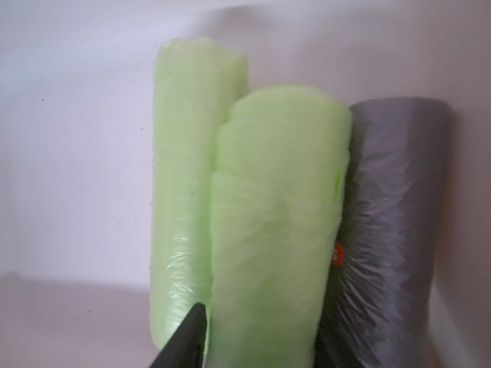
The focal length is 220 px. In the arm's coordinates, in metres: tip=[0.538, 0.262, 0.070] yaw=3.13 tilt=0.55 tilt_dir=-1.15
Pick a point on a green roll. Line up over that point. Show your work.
Green roll: pixel (199, 71)
Spot straight below the gripper: (252, 315)
Error right in the image ≈ -0.019 m
Error up in the image ≈ 0.097 m
Image right, in the arm's axes = (cos(yaw), sin(yaw)) = (cos(3.13), sin(3.13)) = (-1.000, 0.012)
Image up, in the arm's axes = (-sin(yaw), cos(yaw)) = (-0.012, -1.000)
Move = error right · image right + error up · image up = -0.019 · (-1.000, 0.012) + 0.097 · (-0.012, -1.000) = (0.018, -0.097) m
New position = tip + move = (0.538, 0.262) + (0.018, -0.097) = (0.556, 0.165) m
Distance to move = √(0.018² + (-0.097)²) = 0.099 m
Already lined up (within 0.02 m)? 0.099 ≥ 0.02, so no
